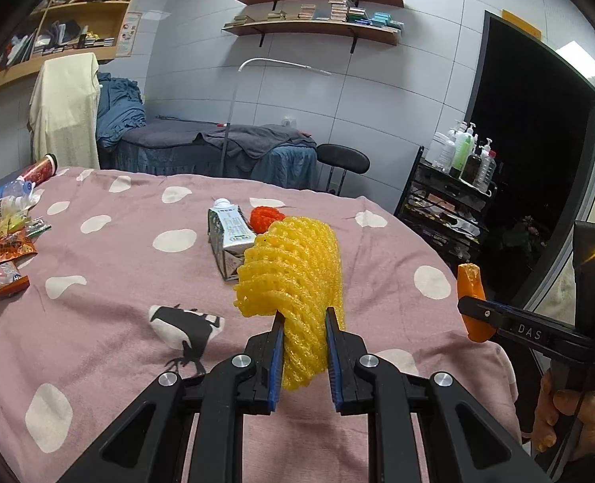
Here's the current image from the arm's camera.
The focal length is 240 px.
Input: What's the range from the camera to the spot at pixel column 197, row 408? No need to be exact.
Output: 0.06 m
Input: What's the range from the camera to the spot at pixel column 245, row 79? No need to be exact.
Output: 1.51 m
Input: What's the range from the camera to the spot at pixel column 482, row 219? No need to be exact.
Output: 0.76 m
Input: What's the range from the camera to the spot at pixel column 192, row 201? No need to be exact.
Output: 0.45 m
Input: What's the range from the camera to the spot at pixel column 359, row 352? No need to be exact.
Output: 0.08 m
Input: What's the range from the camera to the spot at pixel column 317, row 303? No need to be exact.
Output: 0.11 m
